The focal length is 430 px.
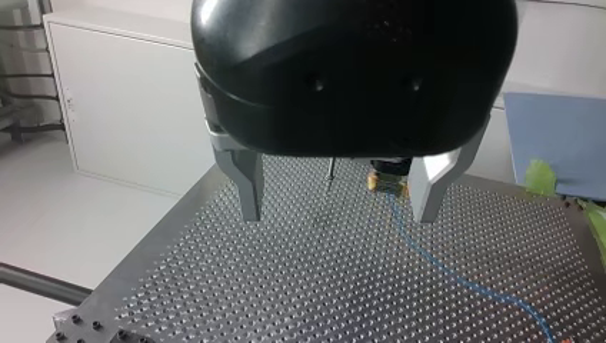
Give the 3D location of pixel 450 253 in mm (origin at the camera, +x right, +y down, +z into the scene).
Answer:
(260, 125, 792)

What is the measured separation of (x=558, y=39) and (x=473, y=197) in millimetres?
766

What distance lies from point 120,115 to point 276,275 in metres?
1.45

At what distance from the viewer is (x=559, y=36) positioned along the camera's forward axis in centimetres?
137.2

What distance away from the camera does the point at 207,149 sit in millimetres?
1832

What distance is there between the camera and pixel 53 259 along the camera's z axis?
5.354 feet

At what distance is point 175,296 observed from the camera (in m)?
0.63

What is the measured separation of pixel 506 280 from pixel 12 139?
8.169 feet

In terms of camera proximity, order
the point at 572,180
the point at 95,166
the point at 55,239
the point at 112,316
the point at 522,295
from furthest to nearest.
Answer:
the point at 95,166 > the point at 55,239 > the point at 572,180 > the point at 522,295 > the point at 112,316

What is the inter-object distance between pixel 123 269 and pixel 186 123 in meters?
1.21

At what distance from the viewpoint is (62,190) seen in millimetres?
1981

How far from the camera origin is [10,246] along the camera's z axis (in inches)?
65.32

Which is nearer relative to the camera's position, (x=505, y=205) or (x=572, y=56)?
(x=505, y=205)

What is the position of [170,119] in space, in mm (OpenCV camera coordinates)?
(-568, -272, 1801)

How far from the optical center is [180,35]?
168.2 centimetres

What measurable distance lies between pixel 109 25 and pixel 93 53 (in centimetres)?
13.5

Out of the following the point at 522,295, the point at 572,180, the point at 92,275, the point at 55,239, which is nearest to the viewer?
the point at 522,295

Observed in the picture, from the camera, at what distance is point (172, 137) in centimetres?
184.7

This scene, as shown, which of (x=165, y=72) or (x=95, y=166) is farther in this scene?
(x=95, y=166)

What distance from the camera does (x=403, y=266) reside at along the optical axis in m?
0.75

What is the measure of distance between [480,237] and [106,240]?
4.796ft

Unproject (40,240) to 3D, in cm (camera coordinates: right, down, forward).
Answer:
(-104.5, 21.8, 170.5)

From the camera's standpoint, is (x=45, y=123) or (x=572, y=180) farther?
(x=45, y=123)
